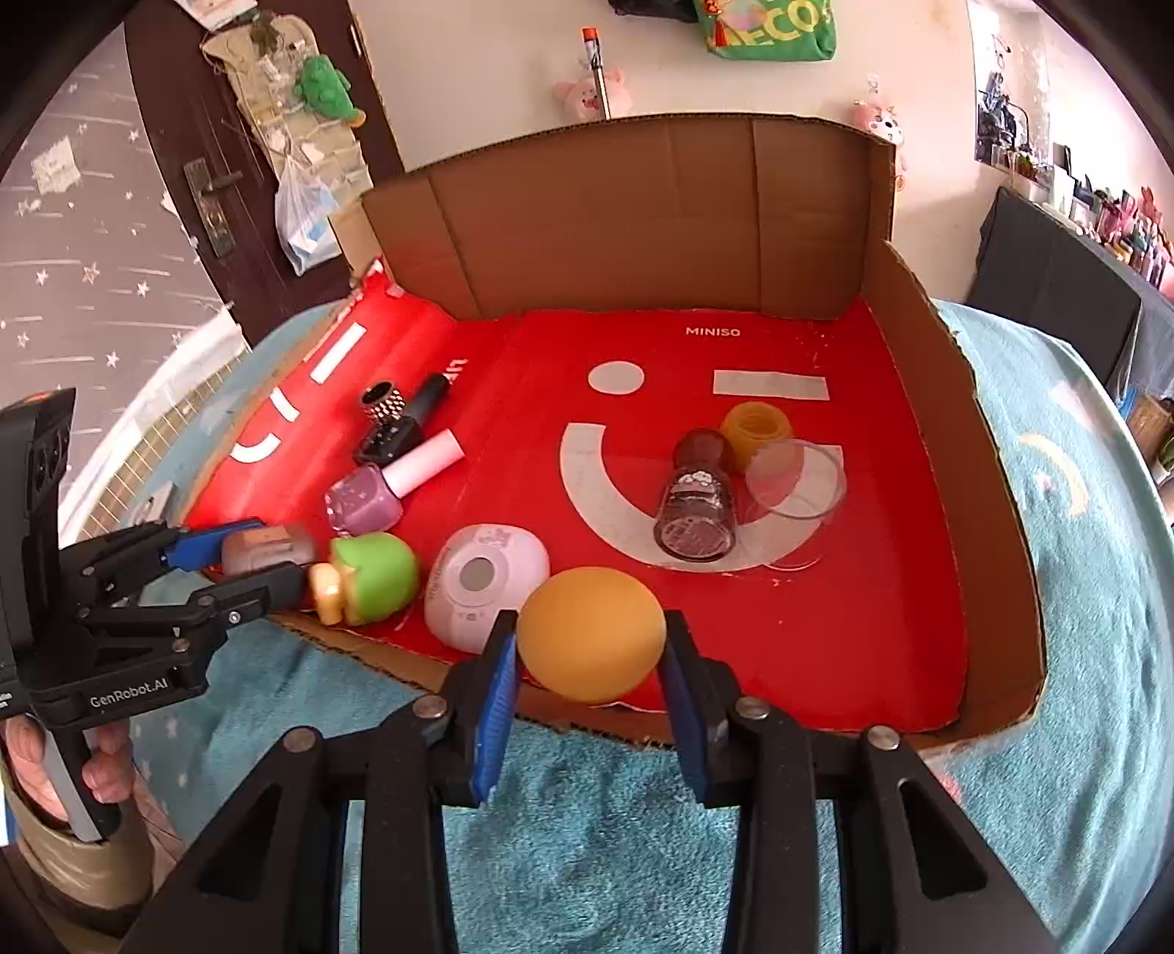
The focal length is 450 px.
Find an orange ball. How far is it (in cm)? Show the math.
Location: (590, 646)
Endpoints: (516, 636), (665, 636)
Size in the image = 665 − 516 = 149 px
Real size ≈ 3.6 cm
Distance from the camera = focal length × real size ÷ size in the image = 450 × 3.6 ÷ 149 = 10.9 cm
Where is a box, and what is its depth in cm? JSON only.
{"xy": [660, 219], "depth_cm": 23.3}
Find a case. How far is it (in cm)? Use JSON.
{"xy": [268, 548], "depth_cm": 16.0}
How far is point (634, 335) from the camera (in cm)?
27.7
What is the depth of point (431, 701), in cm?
7.6
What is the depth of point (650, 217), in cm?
23.4
